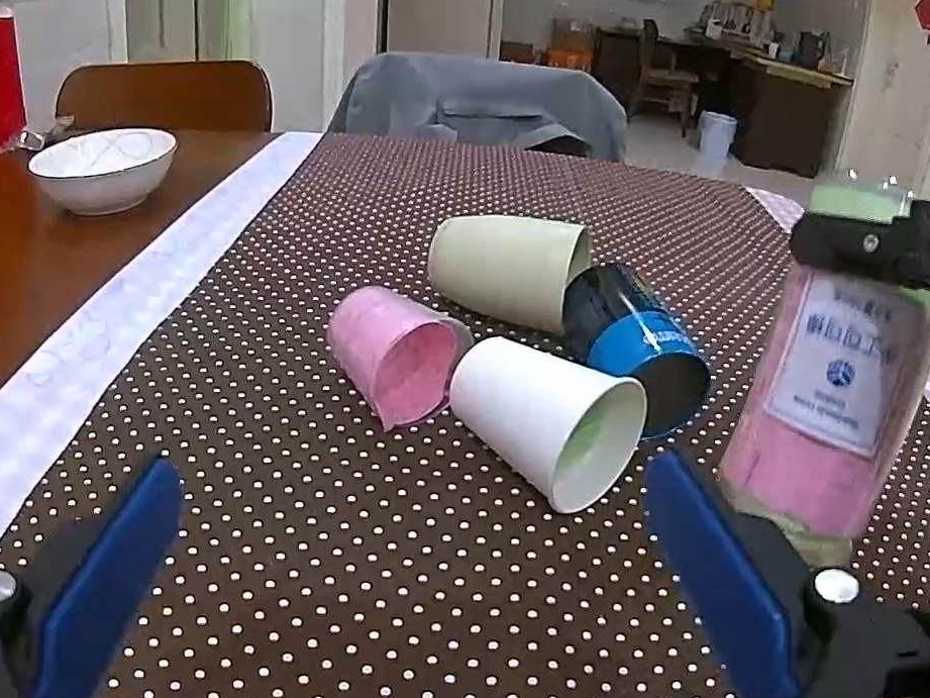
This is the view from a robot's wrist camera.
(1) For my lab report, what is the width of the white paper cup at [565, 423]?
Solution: Approximately 6.0 centimeters
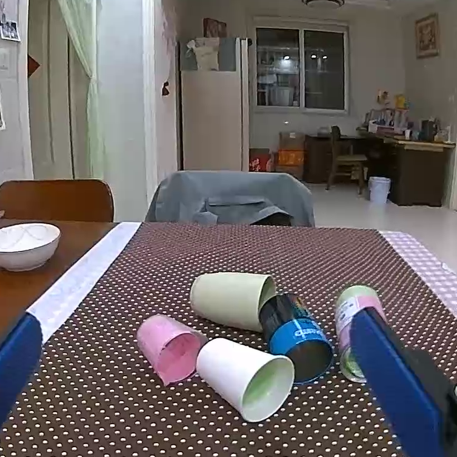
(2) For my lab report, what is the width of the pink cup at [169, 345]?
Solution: Approximately 6.0 centimeters
